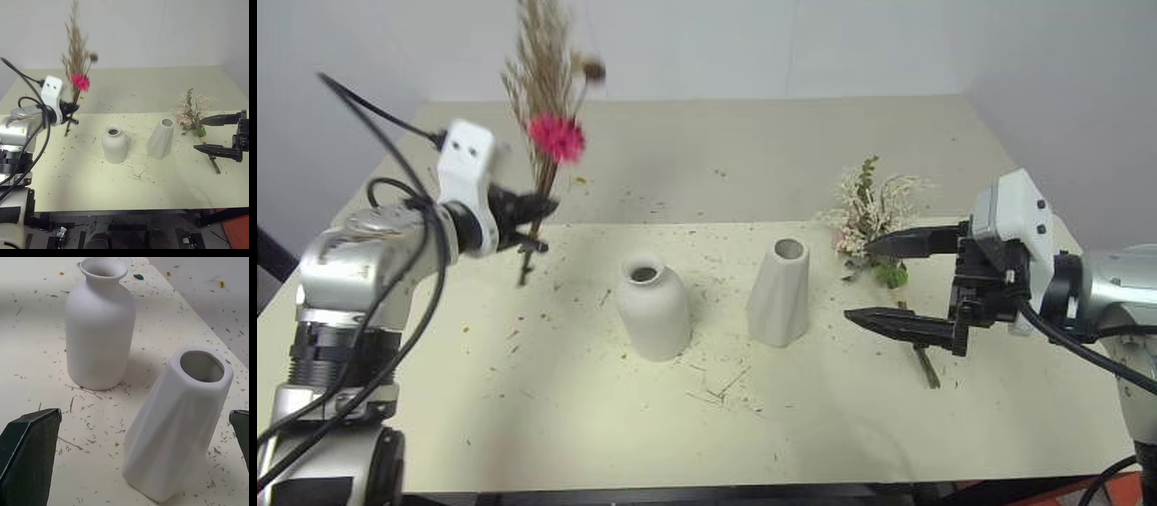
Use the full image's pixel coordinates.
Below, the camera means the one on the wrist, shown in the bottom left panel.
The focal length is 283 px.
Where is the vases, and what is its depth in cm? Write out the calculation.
Pixel: (173, 425)
Opposite edges: (142, 407), (212, 436)
Apparent size = √((212 − 142)² + (436 − 407)²) = 76 px
True size ≈ 5.6 cm
Depth = focal length × true size / apparent size = 283 × 5.6 / 76 = 20.9 cm
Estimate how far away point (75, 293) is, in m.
0.28
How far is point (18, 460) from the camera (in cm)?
6.6
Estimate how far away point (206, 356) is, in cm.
19.2
